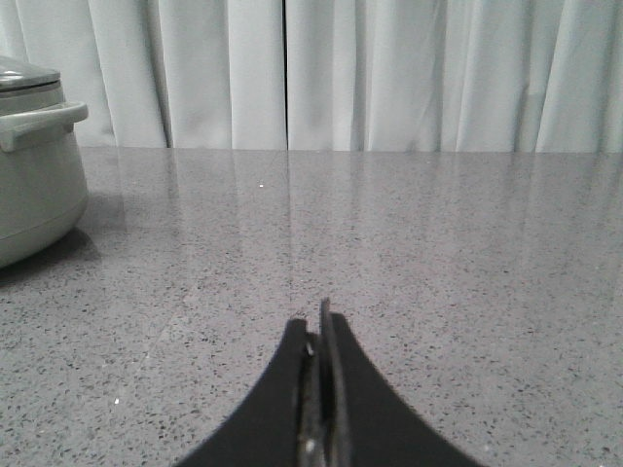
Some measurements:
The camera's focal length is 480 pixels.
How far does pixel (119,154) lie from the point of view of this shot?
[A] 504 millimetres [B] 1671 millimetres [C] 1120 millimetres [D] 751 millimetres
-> [D]
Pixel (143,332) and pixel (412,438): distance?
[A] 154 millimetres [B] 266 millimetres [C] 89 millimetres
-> [B]
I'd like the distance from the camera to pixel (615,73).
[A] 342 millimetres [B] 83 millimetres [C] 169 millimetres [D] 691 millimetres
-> [D]
